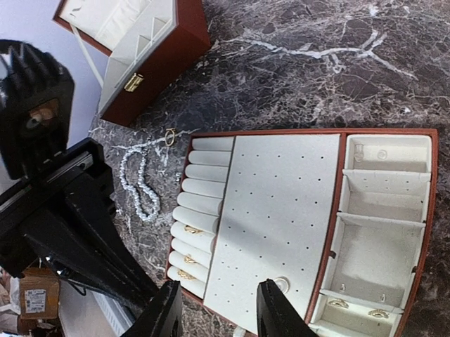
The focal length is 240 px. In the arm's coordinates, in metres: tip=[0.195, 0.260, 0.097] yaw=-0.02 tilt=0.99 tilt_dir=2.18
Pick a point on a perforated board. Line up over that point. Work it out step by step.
Perforated board: at (280, 186)
Going straight down, the gripper lands at: (290, 271)
Gap right in the image ≈ -0.005 m
Gap up in the image ≈ 0.058 m
Image right, in the arm's axes = (cos(yaw), sin(yaw)) = (cos(-0.02), sin(-0.02)) = (1.000, -0.020)
Image up, in the arm's axes = (-sin(yaw), cos(yaw)) = (0.020, 1.000)
Move = gap right * image right + gap up * image up = -0.005 * (1.000, -0.020) + 0.058 * (0.020, 1.000) = (-0.004, 0.058) m
New position = tip + move = (0.195, 0.260) + (-0.004, 0.058) = (0.191, 0.318) m
Distance to move = sqrt((-0.004)^2 + 0.058^2) = 0.058 m
Lined up to begin with (within 0.02 m)? 0.058 >= 0.02, so no
